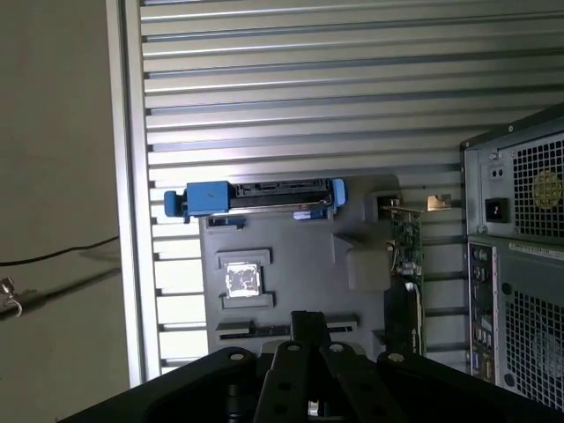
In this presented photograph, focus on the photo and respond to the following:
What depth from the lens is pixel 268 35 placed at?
0.376 meters

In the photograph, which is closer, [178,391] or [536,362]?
[178,391]

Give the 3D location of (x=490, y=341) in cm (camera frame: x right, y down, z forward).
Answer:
(20.0, 12.2, 33.3)

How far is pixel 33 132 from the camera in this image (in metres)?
1.180

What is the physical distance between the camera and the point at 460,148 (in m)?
0.374

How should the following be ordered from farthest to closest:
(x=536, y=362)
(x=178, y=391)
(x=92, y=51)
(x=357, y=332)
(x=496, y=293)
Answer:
(x=92, y=51) → (x=357, y=332) → (x=496, y=293) → (x=536, y=362) → (x=178, y=391)

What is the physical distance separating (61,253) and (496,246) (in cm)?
130.4

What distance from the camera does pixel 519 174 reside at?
1.002 ft

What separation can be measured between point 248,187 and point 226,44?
0.228 metres

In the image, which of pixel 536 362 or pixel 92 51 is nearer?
pixel 536 362

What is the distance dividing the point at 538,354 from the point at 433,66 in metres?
0.292

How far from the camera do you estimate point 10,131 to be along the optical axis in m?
1.183

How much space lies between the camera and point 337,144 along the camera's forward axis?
1.237 ft

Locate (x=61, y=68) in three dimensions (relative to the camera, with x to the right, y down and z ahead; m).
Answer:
(-0.753, -0.500, 1.171)

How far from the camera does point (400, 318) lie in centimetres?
31.3

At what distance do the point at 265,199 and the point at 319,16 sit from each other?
0.846ft

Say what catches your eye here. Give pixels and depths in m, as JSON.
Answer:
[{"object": "ram", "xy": [251, 331], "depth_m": 0.367}]

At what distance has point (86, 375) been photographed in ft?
3.912
